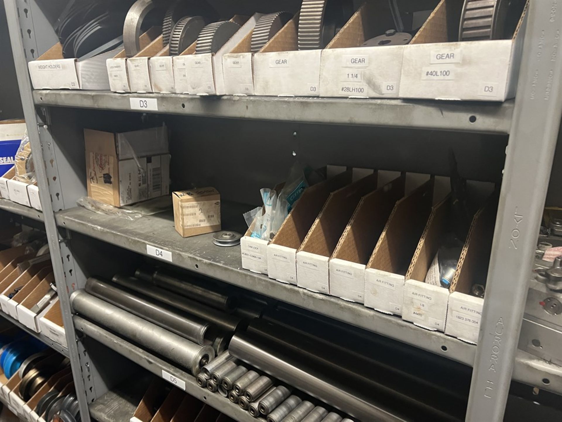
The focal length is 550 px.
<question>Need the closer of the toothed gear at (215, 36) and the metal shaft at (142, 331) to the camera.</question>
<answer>The toothed gear is in front.</answer>
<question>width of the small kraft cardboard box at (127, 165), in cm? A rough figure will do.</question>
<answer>About 18 centimetres, judging by the image.</answer>
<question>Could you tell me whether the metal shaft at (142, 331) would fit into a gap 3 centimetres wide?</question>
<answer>no</answer>
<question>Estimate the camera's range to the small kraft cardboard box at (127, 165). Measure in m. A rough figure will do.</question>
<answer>1.20 metres, roughly.</answer>
